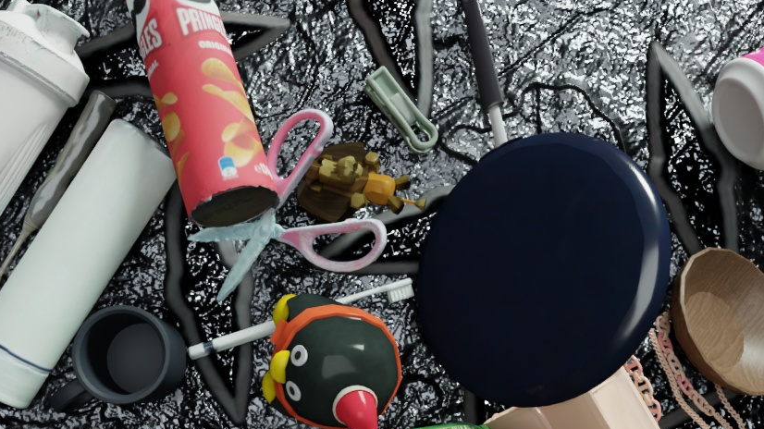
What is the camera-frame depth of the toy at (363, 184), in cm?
65.6
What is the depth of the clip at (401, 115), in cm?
68.0
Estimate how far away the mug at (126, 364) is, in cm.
64.3
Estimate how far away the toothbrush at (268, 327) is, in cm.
67.5
